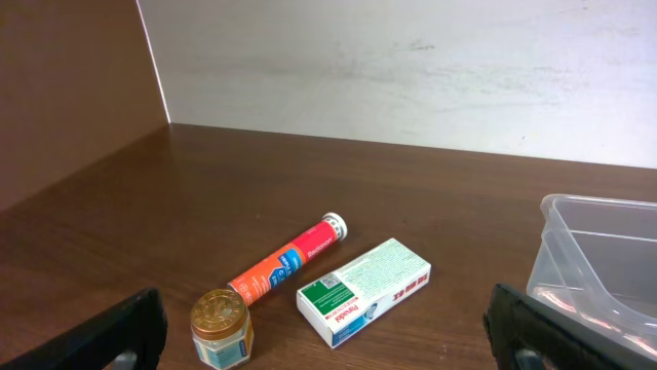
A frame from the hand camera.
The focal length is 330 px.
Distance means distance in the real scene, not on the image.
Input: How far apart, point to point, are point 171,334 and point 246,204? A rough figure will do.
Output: I get 203 millimeters.
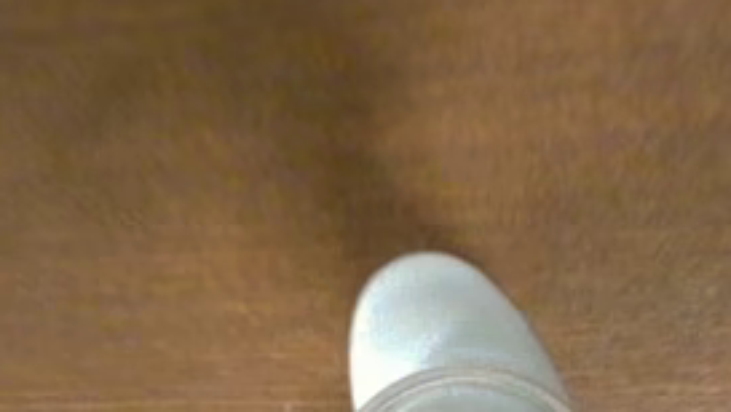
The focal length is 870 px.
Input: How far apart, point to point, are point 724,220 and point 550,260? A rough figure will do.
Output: I get 43 millimeters.
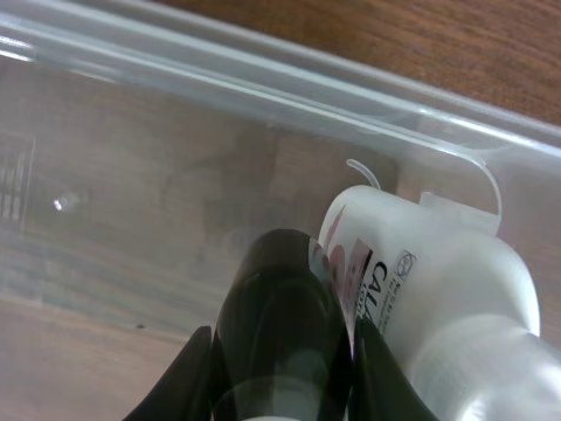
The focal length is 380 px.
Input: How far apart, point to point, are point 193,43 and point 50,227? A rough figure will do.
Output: I get 107 millimeters.
